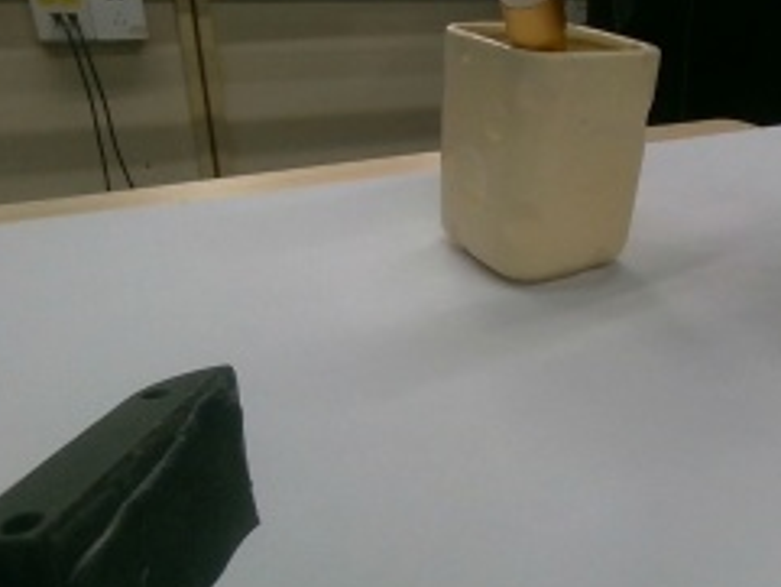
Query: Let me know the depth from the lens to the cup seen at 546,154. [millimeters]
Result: 309 mm
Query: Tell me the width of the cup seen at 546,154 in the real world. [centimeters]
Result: 9.8 cm
